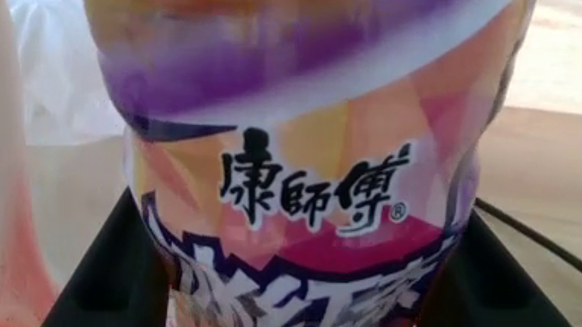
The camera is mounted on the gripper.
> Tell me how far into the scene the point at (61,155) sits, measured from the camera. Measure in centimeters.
About 23.3 cm.
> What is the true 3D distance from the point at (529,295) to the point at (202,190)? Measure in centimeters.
approx 5.8 cm
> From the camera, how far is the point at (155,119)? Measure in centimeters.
Its depth is about 6.5 cm.
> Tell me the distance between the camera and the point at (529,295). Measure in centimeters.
It's about 8.6 cm away.
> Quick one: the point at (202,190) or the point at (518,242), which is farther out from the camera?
The point at (518,242) is deeper.
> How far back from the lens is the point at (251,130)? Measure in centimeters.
Roughly 6.2 cm from the viewpoint.
